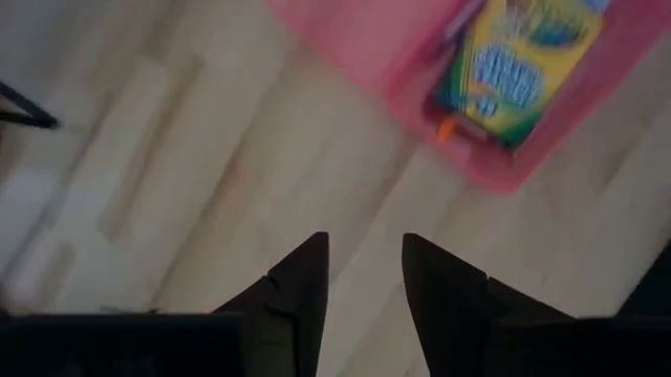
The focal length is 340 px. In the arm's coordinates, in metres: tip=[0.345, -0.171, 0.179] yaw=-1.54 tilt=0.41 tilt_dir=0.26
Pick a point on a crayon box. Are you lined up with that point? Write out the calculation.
Crayon box: at (520, 68)
Going straight down, the gripper lands at: (372, 225)
Error right in the picture ≈ 0.106 m
Error up in the picture ≈ 0.113 m
Picture right, in the arm's axes = (cos(yaw), sin(yaw)) = (cos(-1.54), sin(-1.54)) = (0.031, -1.000)
Picture up, in the arm's axes = (-sin(yaw), cos(yaw)) = (1.000, 0.031)
Move = error right × picture right + error up × picture up = 0.106 × (0.031, -1.000) + 0.113 × (1.000, 0.031) = (0.116, -0.102) m
New position = tip + move = (0.345, -0.171) + (0.116, -0.102) = (0.461, -0.273) m
Length of the move = √(0.116² + (-0.102)²) = 0.154 m
Lined up (within 0.02 m)? 0.154 ≥ 0.02, so no
